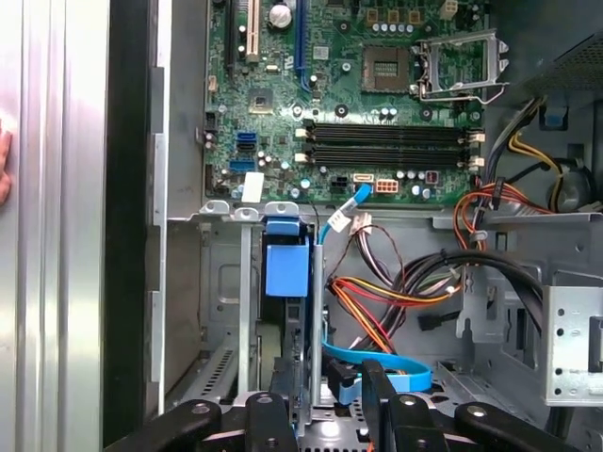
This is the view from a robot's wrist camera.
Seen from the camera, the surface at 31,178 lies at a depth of 34.7 centimetres.
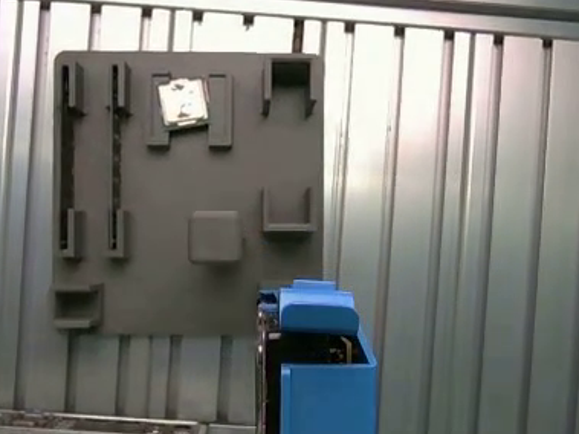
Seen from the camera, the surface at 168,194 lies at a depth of 46.1 centimetres.
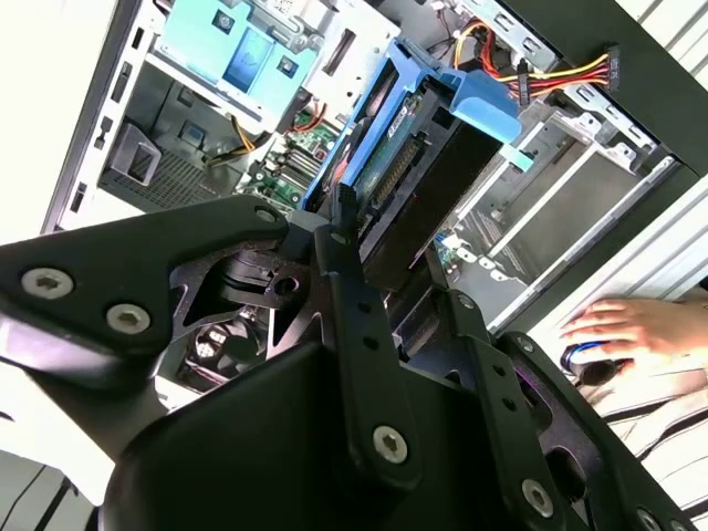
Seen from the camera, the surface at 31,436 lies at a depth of 7.0 centimetres.
